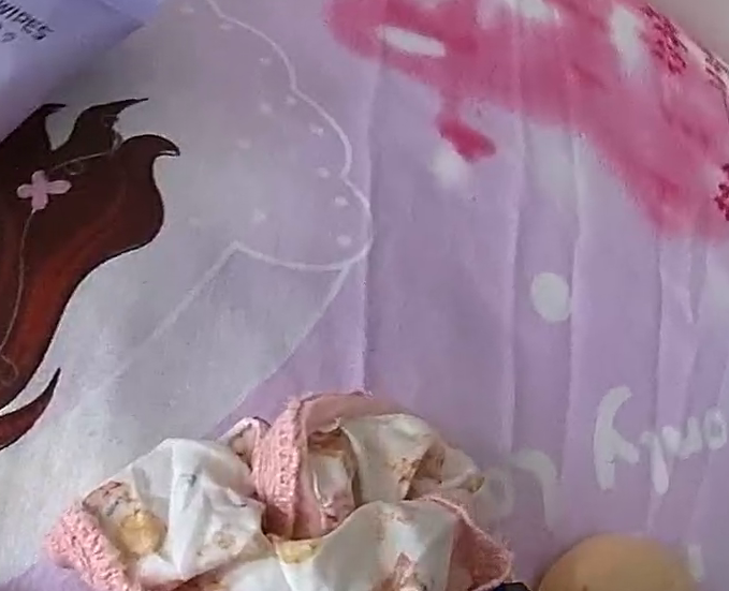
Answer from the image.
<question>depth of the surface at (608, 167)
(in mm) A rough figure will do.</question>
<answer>202 mm</answer>
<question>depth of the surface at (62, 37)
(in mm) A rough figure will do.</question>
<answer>118 mm</answer>
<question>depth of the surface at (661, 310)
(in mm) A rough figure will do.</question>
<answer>189 mm</answer>
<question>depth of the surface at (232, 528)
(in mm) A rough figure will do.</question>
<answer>93 mm</answer>
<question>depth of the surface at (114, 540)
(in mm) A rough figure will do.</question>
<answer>92 mm</answer>
